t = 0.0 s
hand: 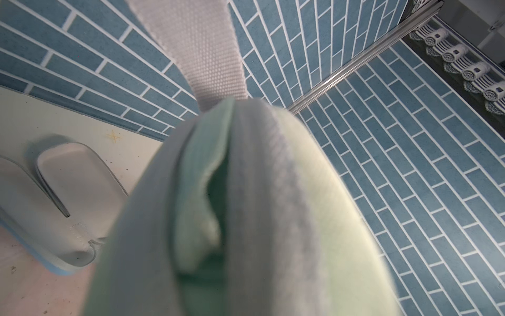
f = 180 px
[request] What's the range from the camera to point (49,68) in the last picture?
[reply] 31 centimeters
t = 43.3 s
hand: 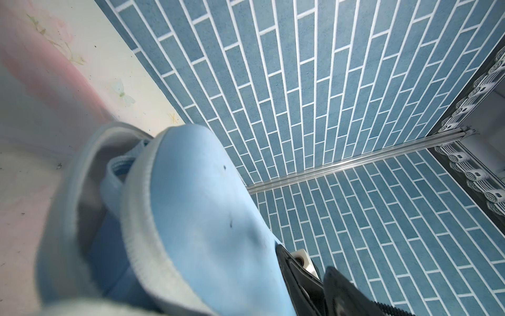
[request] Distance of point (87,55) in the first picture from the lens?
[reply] 32 centimeters
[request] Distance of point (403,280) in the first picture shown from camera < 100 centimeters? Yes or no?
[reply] yes
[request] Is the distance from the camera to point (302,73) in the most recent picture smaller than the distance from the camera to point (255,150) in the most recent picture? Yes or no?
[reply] yes
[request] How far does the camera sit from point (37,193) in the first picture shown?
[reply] 26 centimeters
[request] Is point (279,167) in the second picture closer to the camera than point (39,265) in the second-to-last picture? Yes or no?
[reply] no
